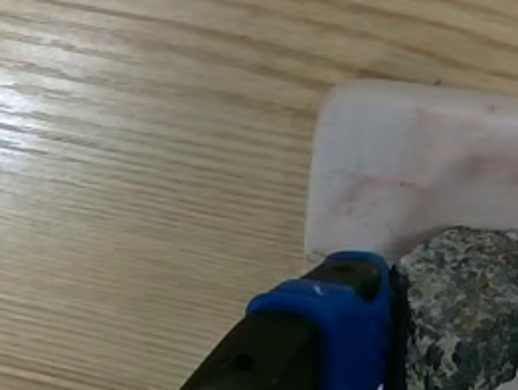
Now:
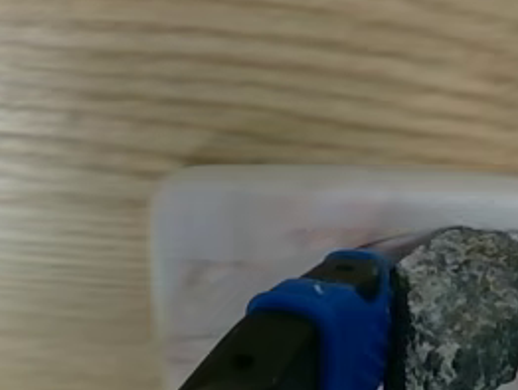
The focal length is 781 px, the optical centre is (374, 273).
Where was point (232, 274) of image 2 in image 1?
[393, 195]
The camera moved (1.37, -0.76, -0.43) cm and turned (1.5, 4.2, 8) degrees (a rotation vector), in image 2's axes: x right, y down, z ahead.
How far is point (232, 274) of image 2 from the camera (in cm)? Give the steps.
Same point in image 1: (393, 195)
Lens distortion: small
Corrected for the turn = (393, 195) rotated by (-1.5, -4.2, -8) degrees = (326, 218)
Shift in x = 326 - 232 = 94 px
Pixels from centre = 326 - 374 = -48 px
Depth = (focal length * move right - pixels from centre * move ahead) / shift = (781 * 1.37 - (-48) * (-0.43)) / 94 = (1069.97 - 20.64) / 94 = 1049.33 / 94 = 11.2 cm
